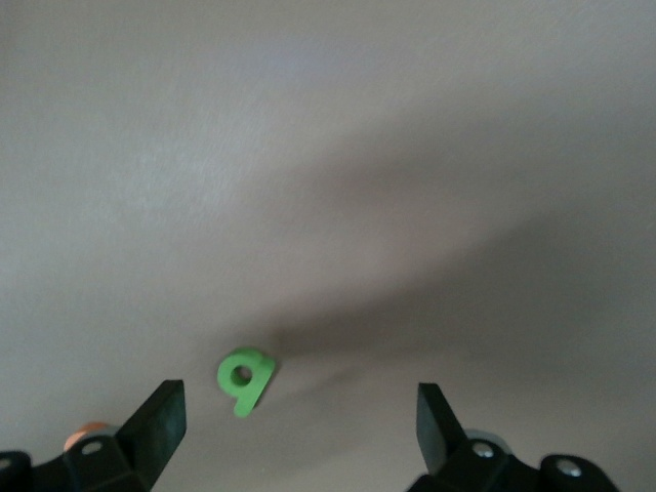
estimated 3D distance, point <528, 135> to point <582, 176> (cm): 3.1
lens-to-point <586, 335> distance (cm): 18.9
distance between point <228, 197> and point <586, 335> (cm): 18.3
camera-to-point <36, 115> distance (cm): 18.0
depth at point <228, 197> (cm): 18.3
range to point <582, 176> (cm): 17.4
